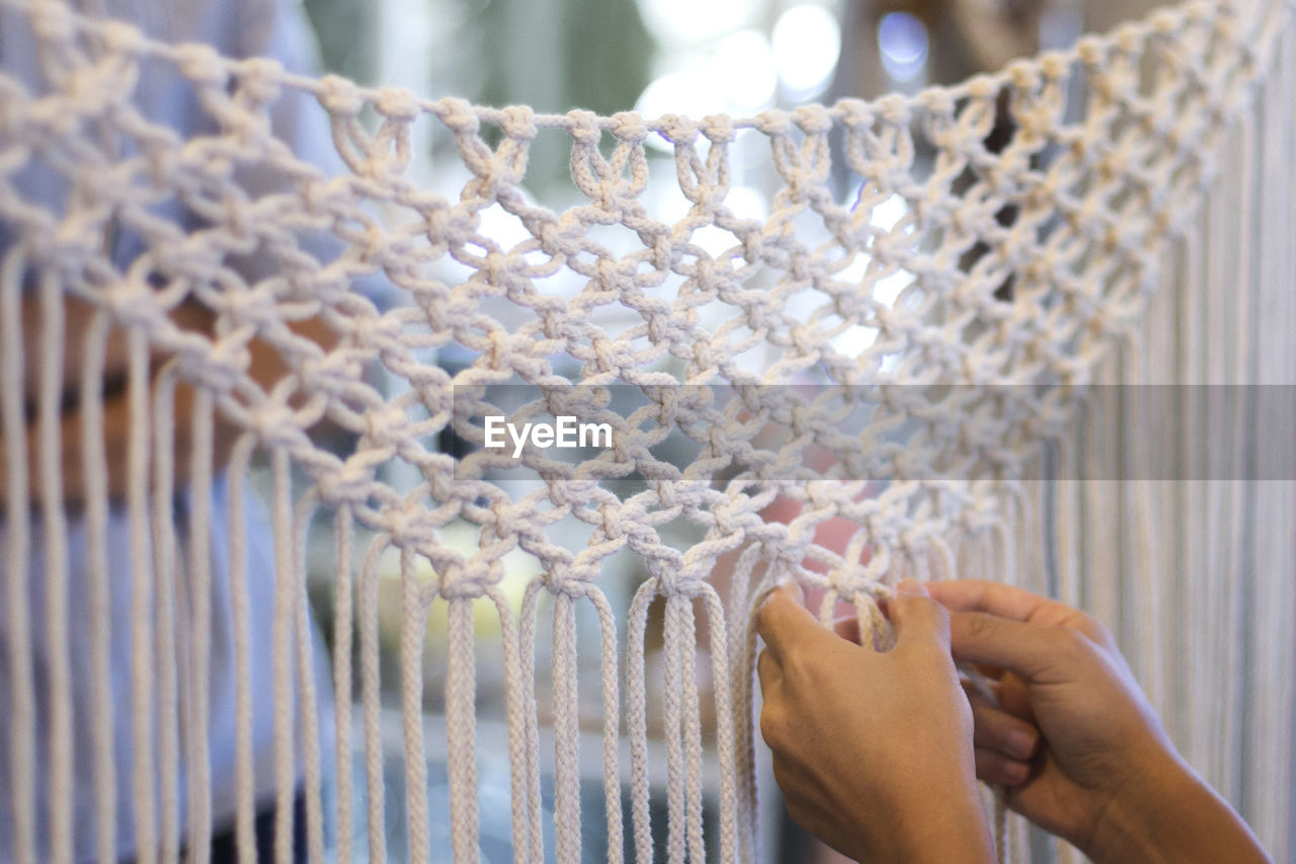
What depth does the camera see the white string seen at [282, 660] at in mm? Just the number.
394
